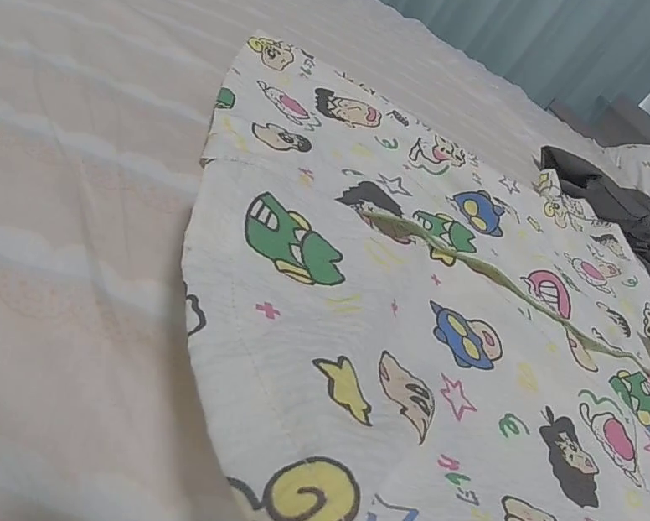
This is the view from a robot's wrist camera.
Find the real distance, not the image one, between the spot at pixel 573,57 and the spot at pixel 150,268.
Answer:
78.2 inches
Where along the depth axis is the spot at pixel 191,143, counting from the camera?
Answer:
9.4 inches
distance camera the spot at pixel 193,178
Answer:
8.5 inches
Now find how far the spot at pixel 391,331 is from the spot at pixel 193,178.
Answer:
4.9 inches
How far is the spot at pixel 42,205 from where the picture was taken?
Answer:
6.2 inches
